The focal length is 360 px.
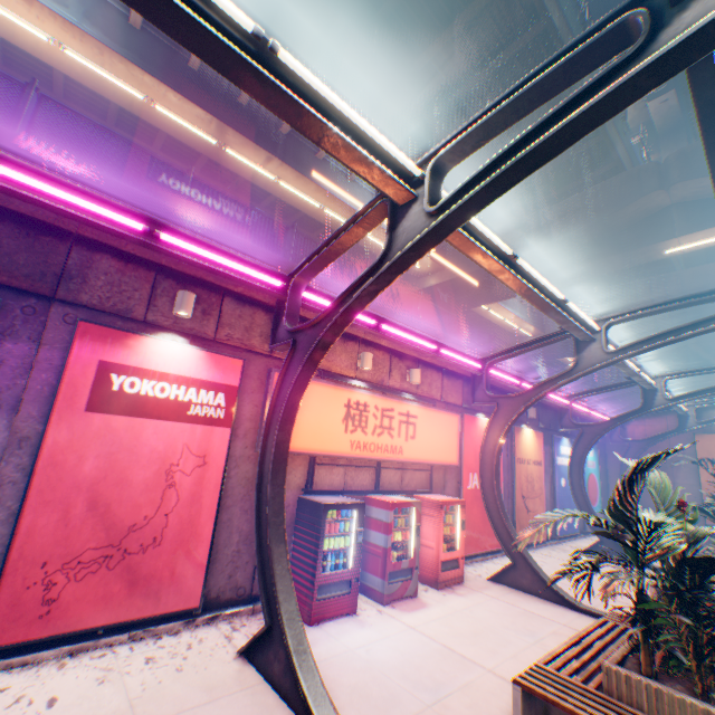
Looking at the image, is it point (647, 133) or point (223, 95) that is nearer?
point (223, 95)

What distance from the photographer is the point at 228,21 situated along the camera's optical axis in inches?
130

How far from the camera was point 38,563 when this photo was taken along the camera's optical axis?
4789 millimetres

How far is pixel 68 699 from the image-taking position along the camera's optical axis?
4.09 m

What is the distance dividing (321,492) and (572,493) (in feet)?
40.1

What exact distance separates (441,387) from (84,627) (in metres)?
9.61

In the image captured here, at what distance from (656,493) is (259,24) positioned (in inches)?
550

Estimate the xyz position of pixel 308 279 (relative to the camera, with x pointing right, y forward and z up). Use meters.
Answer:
(-0.93, 6.85, 1.49)

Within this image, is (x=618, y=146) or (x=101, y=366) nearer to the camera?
(x=101, y=366)

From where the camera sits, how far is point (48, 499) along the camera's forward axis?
4.93m

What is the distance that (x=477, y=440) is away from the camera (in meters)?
12.3

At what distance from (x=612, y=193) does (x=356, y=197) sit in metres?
10.9

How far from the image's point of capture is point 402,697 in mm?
4680

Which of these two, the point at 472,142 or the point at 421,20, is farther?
the point at 421,20

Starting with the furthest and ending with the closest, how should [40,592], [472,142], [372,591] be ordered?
[372,591] > [40,592] > [472,142]

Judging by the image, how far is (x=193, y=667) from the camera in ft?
16.0

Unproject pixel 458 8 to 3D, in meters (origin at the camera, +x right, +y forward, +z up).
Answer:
(2.92, 10.32, 10.08)

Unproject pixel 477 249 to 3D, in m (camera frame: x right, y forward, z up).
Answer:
(1.94, 5.79, 1.75)

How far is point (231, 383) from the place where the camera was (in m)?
6.84

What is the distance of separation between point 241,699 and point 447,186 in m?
16.1

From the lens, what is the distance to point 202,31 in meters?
3.04

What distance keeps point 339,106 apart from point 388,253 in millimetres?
1792

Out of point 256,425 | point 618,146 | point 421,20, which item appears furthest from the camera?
point 618,146
